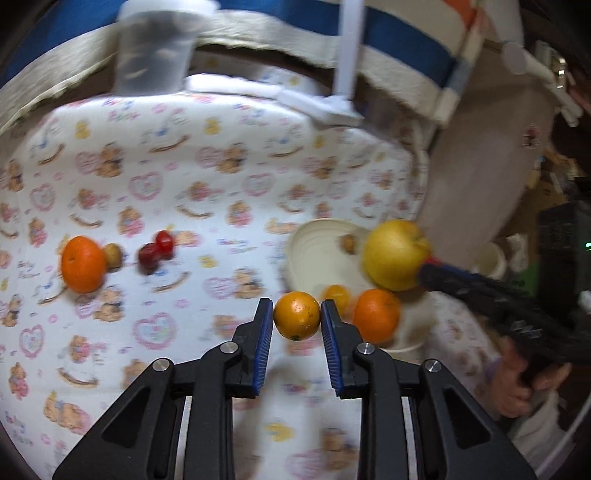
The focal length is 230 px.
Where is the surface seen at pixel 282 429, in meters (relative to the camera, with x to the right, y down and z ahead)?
(-0.008, 0.128, 0.120)

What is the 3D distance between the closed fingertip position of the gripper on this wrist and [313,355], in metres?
0.076

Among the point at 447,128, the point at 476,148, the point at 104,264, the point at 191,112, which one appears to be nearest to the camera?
the point at 104,264

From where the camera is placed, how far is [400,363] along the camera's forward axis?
7.3 centimetres

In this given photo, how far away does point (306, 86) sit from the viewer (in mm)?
304

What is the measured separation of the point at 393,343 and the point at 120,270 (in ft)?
0.915

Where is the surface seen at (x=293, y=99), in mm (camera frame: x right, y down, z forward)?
(-1, -174, 228)

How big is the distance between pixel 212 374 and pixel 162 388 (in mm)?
18

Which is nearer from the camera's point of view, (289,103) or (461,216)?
(289,103)

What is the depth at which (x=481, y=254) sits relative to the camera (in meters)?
0.311

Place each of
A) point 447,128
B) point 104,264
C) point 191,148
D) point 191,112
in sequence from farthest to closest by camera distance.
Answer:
point 447,128
point 191,148
point 191,112
point 104,264

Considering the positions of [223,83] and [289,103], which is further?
[289,103]

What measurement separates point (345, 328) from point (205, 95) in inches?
9.19

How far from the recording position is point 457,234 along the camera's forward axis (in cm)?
34.7

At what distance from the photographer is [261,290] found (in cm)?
21.3

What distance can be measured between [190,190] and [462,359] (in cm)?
40.8

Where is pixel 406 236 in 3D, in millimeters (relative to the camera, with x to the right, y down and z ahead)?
(127, -12, 233)

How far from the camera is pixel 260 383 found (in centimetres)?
7.2

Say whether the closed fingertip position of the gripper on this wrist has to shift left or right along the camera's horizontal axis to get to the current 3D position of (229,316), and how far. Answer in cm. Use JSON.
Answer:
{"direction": "left", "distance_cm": 5.5}

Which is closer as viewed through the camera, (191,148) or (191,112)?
(191,112)

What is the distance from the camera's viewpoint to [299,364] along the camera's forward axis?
6.55 inches

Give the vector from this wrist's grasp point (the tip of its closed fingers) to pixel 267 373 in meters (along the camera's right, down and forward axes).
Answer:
(-0.020, 0.062, 0.022)

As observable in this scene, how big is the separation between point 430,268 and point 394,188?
273mm

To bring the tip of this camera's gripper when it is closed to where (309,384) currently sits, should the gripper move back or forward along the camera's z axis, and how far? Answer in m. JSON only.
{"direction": "forward", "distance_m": 0.024}

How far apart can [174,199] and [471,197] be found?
0.463 m

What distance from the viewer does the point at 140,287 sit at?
0.167 metres

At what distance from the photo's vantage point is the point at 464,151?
1.001 ft
